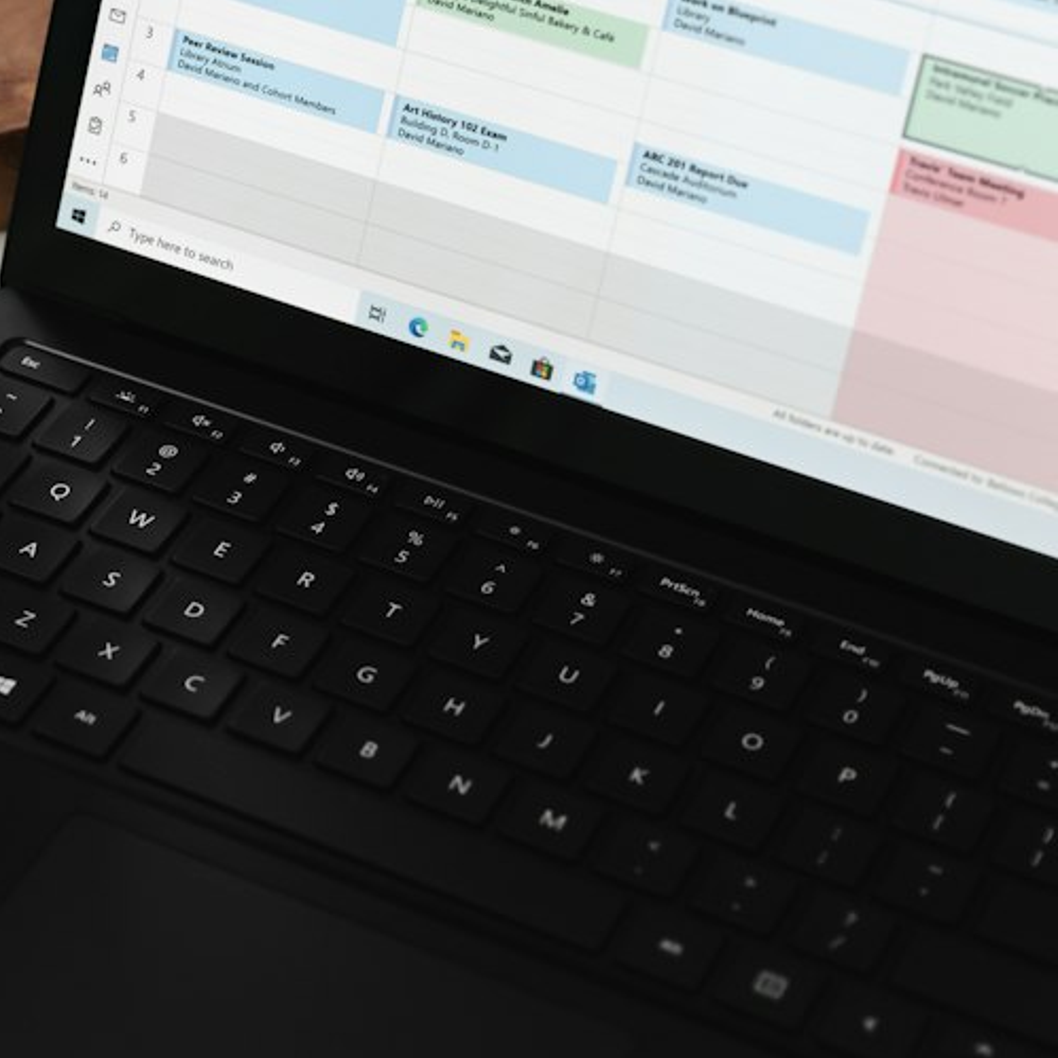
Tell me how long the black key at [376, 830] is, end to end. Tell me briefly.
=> The true length of the black key at [376, 830], not its pixel size, is 9.1 centimetres.
